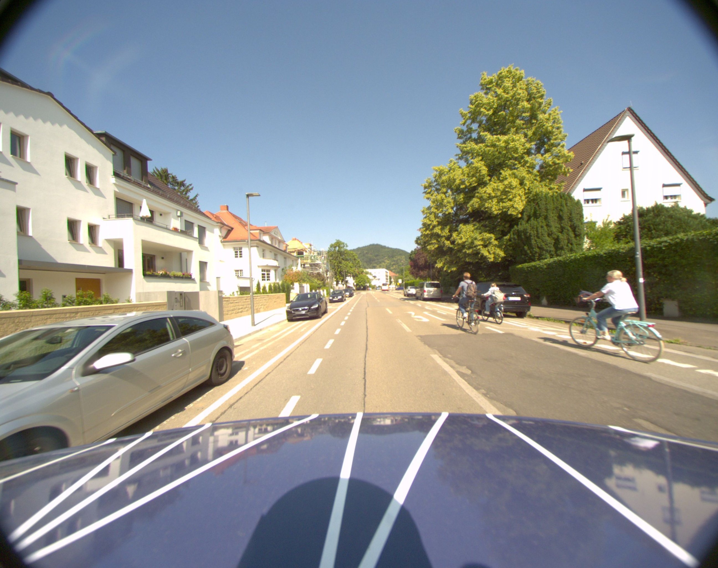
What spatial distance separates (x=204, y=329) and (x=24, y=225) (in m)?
12.7

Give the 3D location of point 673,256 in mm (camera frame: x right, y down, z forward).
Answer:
(10389, -1012, 8369)

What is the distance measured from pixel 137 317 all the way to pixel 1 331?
3.05 m

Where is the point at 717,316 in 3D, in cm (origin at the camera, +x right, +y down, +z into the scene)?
(1076, 88, 761)

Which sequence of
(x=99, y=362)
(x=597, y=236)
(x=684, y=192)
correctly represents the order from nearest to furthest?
(x=99, y=362) < (x=597, y=236) < (x=684, y=192)

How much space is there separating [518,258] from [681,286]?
29.0 ft

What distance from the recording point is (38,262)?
34.0ft

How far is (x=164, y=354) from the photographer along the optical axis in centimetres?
339

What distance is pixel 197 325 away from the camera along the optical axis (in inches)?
168

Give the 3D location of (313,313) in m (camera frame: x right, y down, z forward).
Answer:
(-2.42, 1.38, 12.93)

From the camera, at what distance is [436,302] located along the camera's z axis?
2239 centimetres

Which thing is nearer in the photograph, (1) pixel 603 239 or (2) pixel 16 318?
(2) pixel 16 318

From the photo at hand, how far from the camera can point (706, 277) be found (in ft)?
25.0

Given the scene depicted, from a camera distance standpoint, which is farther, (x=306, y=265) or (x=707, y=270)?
(x=306, y=265)

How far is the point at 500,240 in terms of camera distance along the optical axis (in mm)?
19055

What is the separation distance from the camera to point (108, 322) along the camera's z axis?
733 centimetres

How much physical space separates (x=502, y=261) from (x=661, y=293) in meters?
12.2

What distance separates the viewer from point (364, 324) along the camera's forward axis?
11.7m

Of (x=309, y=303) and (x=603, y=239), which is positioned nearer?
(x=309, y=303)

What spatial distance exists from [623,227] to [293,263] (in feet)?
149

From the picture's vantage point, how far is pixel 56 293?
10910 millimetres

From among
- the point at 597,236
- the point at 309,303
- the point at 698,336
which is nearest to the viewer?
the point at 698,336

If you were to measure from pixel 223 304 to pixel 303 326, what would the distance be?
4.99 metres
